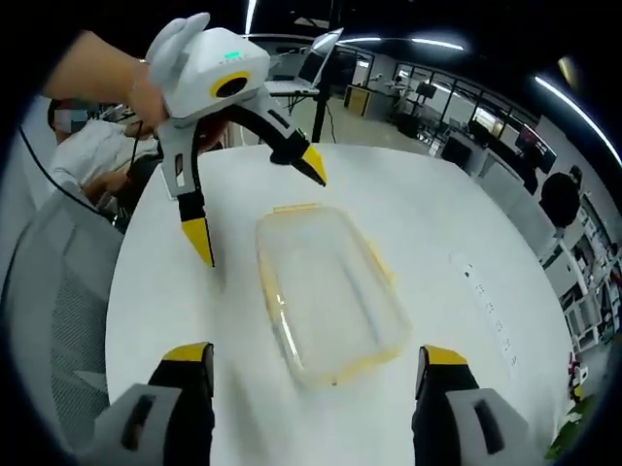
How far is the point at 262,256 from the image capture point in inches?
10.57

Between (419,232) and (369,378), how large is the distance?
0.914ft

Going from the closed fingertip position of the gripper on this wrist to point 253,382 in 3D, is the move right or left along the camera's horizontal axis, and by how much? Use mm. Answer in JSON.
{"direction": "left", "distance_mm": 71}

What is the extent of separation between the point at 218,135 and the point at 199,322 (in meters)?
0.209

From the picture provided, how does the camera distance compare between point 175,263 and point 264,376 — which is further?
point 175,263

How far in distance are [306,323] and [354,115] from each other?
513.3 centimetres

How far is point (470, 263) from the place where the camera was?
32.3 centimetres

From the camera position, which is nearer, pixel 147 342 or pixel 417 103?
pixel 147 342

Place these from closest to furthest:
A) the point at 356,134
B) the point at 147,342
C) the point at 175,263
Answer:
the point at 147,342 → the point at 175,263 → the point at 356,134

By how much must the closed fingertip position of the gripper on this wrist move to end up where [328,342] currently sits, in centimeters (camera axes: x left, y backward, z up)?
(-0.6, -8.1, -4.8)

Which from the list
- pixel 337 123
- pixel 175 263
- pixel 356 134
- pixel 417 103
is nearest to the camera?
pixel 175 263

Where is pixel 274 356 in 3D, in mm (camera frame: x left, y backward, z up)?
(40, -191, -113)

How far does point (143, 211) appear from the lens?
0.291m

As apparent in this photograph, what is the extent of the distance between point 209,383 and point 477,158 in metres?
4.099

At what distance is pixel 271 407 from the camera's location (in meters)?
0.154

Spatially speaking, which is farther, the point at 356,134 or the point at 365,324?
the point at 356,134

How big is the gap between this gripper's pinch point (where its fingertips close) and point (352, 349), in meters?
0.103

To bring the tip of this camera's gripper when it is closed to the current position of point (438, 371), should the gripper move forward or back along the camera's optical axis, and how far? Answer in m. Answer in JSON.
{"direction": "back", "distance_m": 0.061}

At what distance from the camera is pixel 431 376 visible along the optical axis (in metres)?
0.065

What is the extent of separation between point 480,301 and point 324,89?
2.523ft

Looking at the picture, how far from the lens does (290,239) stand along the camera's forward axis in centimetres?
29.5

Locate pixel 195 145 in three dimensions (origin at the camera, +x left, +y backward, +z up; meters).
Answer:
(0.099, -0.138, 0.088)

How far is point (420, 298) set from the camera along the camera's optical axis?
259mm

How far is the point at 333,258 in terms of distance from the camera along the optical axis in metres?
0.284

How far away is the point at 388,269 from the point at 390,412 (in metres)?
0.197

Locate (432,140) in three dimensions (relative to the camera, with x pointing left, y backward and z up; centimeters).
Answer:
(-279.1, -366.0, 251.5)

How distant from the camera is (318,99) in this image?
634mm
